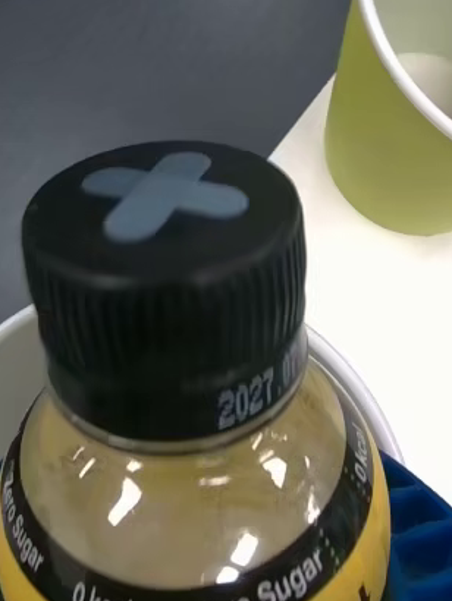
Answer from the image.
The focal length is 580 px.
Prompt: how far away is the spot at pixel x=150, y=78 from the camera in this shot
Use feet.
Response: 4.0 feet.

Prompt: The spot at pixel x=395, y=415 — depth? Use feet.
Response: 1.5 feet.

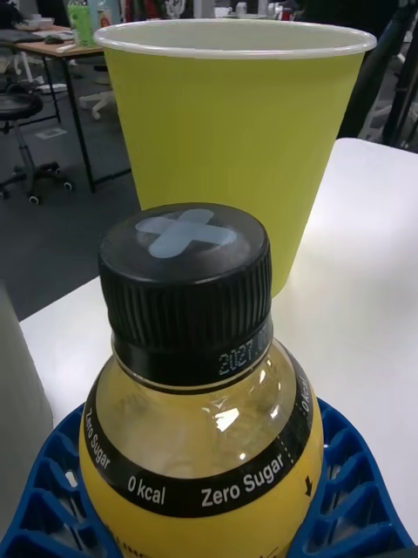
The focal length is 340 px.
Prompt: how far away is the small yellow plastic bottle at x=200, y=453 from the camera in this shot
Use feet.
Response: 0.3 feet.

Prompt: The white desk at x=367, y=262 — depth? Use feet.
Response: 1.4 feet.

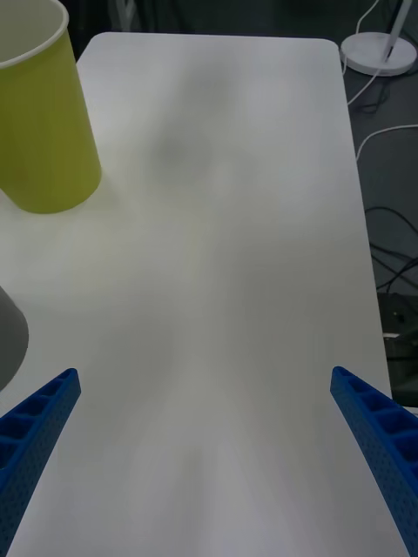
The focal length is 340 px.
Prompt: how far away is the spot at pixel x=328, y=445 from the camera in this shot
Use feet.
Response: 1.2 feet.

Prompt: The green bin at x=39, y=122 — depth? Use feet.
Response: 1.4 feet.

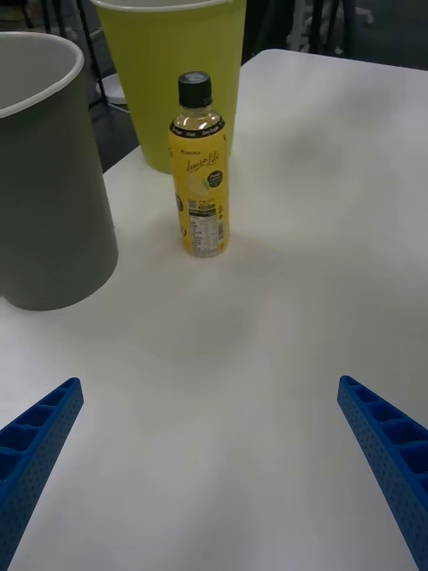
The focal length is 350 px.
Prompt: how far away is the spot at pixel x=238, y=175 from the camera in this shot
Use feet.
Response: 1.9 feet.

Prompt: The spot at pixel x=24, y=546 — depth? Use feet.
Response: 0.9 feet.

